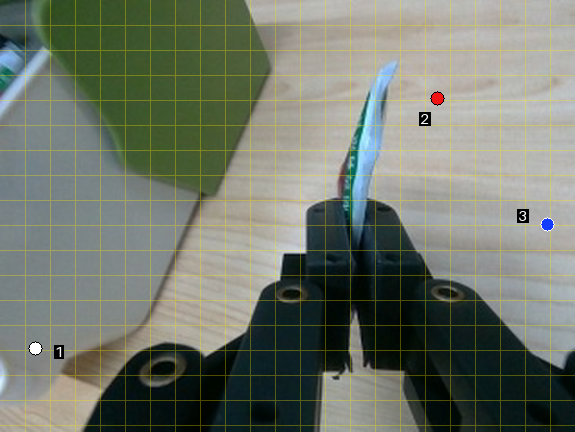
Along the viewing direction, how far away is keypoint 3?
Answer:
17.0 cm.
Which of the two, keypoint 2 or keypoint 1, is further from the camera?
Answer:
Keypoint 2.
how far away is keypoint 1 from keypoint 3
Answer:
21.9 cm.
